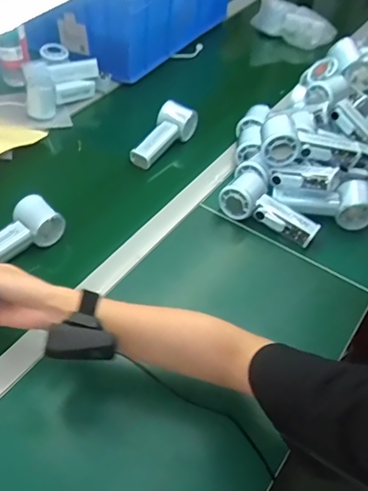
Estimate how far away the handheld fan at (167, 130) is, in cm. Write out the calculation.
Opposite edges: (187, 107), (143, 169)
True size ≈ 13.7 cm
Apparent size = √((187 - 143)² + (169 - 107)²) = 76 px
Focal length ≈ 440 px
Distance from the camera = focal length × true size / apparent size = 440 × 13.7 / 76 = 79.3 cm
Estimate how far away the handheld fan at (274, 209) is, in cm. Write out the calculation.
Opposite edges: (229, 184), (306, 247)
True size ≈ 15.2 cm
Apparent size = √((306 - 229)² + (247 - 184)²) = 99 px
Distance from the camera = focal length × true size / apparent size = 440 × 15.2 / 99 = 67.6 cm
